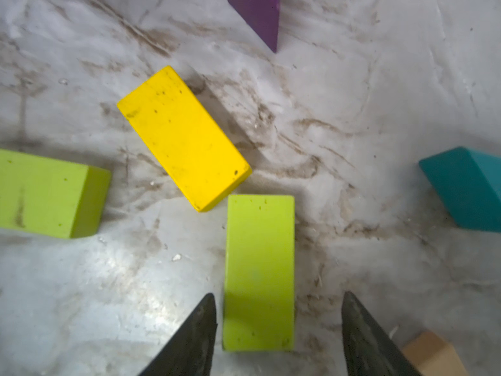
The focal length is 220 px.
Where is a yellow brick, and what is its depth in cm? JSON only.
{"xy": [182, 137], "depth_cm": 9.6}
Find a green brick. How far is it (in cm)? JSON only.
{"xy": [259, 257], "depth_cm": 9.2}
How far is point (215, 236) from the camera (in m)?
0.106
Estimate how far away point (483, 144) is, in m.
0.123
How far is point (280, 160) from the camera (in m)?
0.113
